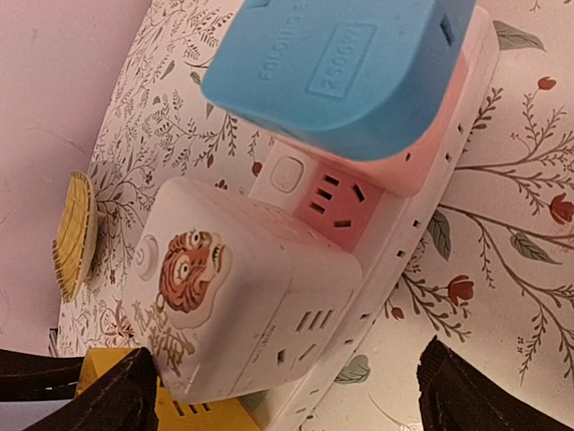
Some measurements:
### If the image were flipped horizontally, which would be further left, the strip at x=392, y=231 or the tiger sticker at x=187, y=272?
the strip

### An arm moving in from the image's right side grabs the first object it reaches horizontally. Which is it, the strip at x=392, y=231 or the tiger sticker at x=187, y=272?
the strip

